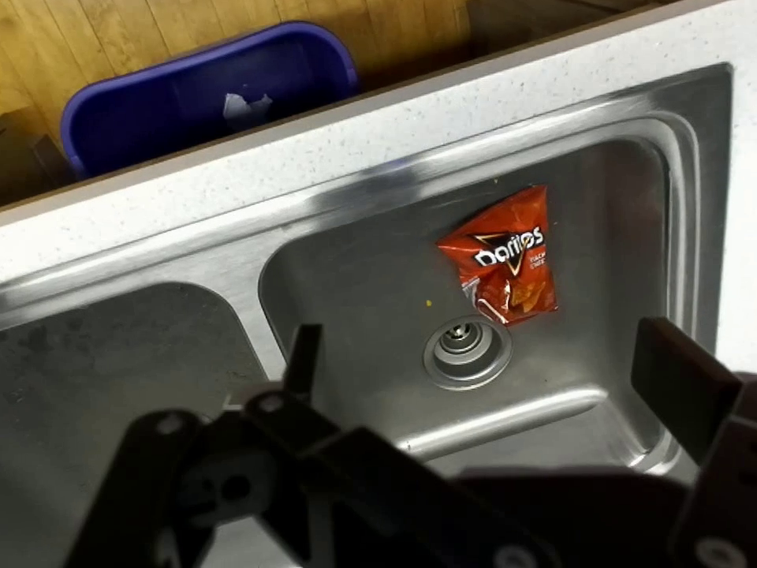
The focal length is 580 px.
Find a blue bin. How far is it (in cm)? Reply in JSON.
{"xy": [177, 110], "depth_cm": 99.3}
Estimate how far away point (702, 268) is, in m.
0.529
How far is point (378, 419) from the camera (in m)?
0.750
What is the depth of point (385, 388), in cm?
72.5
